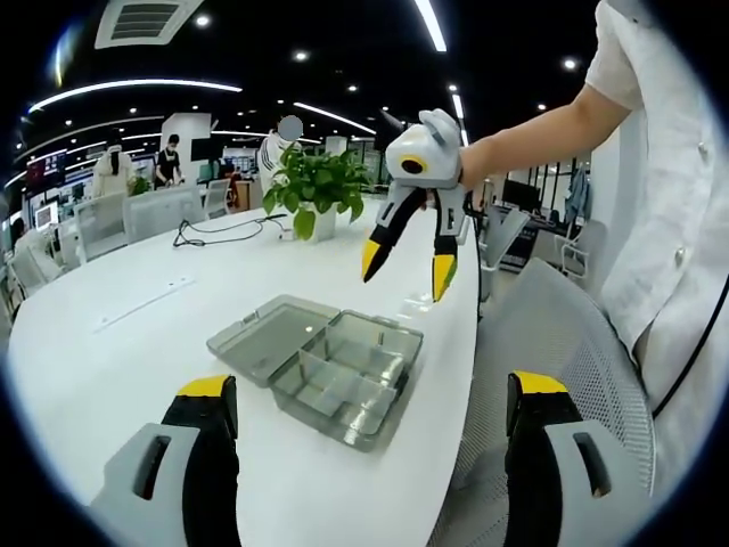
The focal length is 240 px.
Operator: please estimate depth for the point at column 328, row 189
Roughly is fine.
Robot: 68 cm
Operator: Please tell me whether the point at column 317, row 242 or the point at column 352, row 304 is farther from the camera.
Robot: the point at column 317, row 242
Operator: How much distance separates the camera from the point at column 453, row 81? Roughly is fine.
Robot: 300 cm
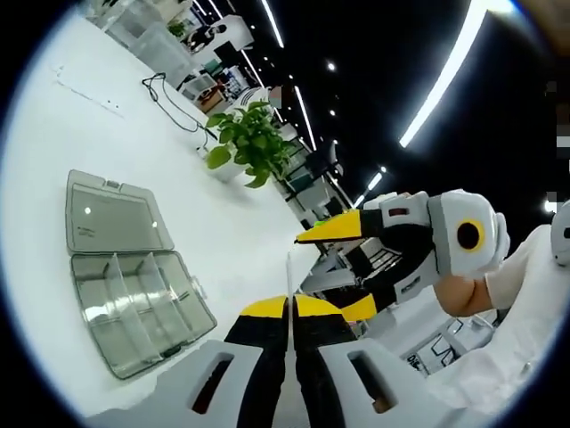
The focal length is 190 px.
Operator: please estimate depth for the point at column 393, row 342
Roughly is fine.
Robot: 147 cm
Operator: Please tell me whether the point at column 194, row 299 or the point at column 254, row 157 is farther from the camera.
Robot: the point at column 254, row 157
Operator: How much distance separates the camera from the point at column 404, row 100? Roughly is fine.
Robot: 220 cm
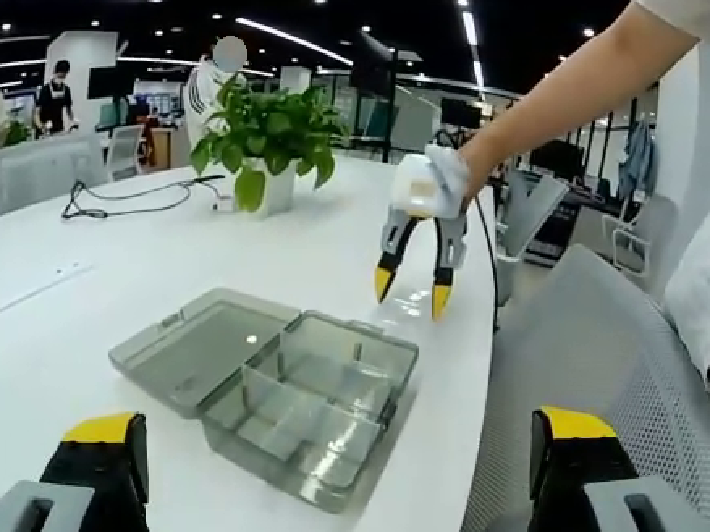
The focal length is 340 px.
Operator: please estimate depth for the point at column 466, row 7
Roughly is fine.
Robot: 334 cm
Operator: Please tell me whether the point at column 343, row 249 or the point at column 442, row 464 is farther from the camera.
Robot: the point at column 343, row 249
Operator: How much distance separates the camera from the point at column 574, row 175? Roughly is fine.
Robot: 282 cm
